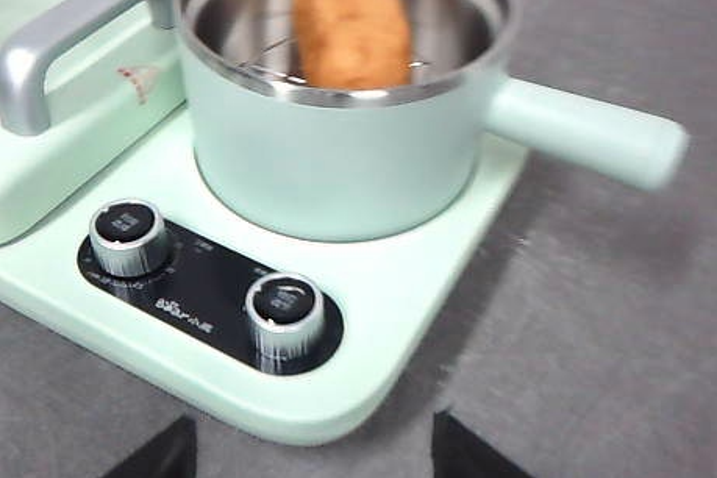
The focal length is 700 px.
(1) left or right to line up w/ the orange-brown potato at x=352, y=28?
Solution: right
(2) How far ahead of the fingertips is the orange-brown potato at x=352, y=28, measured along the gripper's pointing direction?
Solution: 23.2 cm
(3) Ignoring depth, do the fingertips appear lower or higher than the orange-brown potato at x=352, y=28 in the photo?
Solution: lower
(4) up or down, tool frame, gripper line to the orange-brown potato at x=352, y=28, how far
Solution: up: 5.8 cm
